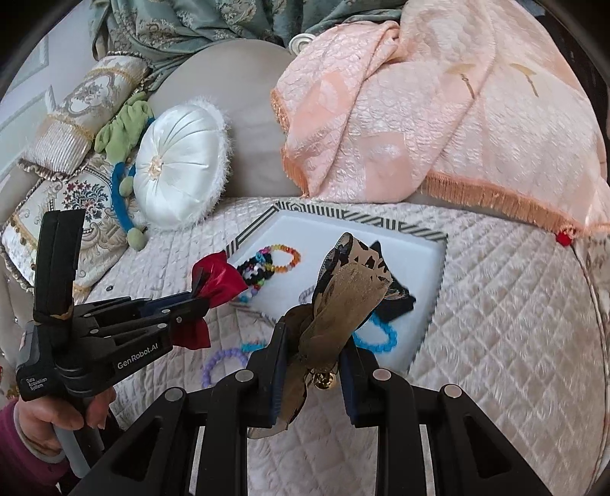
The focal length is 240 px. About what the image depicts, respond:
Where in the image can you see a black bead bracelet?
(259, 269)

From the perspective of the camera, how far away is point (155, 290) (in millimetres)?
403

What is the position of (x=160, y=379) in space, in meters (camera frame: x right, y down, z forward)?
(-0.211, 0.155, 0.264)

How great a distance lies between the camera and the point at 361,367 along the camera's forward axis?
0.081 m

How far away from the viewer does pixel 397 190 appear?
422 millimetres

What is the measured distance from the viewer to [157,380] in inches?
10.36

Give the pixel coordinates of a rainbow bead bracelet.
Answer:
(284, 257)

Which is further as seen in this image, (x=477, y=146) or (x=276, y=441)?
(x=477, y=146)

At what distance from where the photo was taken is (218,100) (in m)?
0.486

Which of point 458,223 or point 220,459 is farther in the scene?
point 458,223

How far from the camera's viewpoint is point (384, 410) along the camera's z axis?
62 mm

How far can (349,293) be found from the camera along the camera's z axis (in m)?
0.096

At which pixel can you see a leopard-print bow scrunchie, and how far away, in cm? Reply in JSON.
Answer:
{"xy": [343, 290], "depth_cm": 9.7}

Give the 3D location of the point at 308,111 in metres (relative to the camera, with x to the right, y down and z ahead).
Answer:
(0.003, -0.323, 0.397)

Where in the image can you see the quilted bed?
(514, 324)

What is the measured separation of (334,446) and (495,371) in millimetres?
197

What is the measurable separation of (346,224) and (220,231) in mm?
294

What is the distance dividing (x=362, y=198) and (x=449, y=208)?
18.8 cm

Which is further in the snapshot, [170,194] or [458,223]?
[170,194]

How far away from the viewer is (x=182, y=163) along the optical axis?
18.85 inches

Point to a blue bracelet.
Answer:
(377,335)

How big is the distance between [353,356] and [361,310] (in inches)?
0.77
